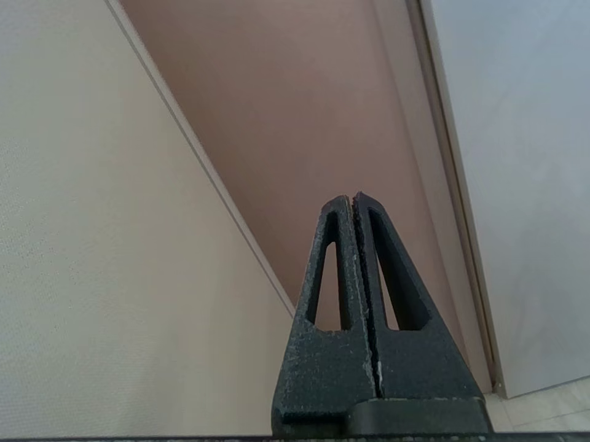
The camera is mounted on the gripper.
Please determine how far apart the door at pixel column 566, row 153 and pixel column 538, row 204 are. Use cm.
The distance separating the door at pixel column 566, row 153 and pixel column 538, row 204 is roughly 7.7 cm.

Please determine how far apart pixel column 429, row 228 and pixel column 3, row 368 are. Use cm.
The distance separating pixel column 429, row 228 and pixel column 3, row 368 is roughly 54.0 cm.

Please determine how far apart pixel column 53, row 389 and pixel column 505, row 389 are. Use cm.
The distance separating pixel column 53, row 389 and pixel column 505, row 389 is roughly 77.2 cm.

Please determine how far apart pixel column 232, row 386 and pixel column 115, row 355 are. Use cm.
The distance separating pixel column 232, row 386 and pixel column 115, row 355 is roughly 14.3 cm.

Distance of the door at pixel column 566, row 153 from the lens? Use cm.
By my estimate, the door at pixel column 566, row 153 is 49.3 cm from the camera.

camera distance: pixel column 505, row 389 less than pixel column 538, row 204?
Nope

Checking: how far is pixel column 429, row 228 from my camera right now? Use cm.
Pixel column 429, row 228 lies at roughly 60.1 cm from the camera.

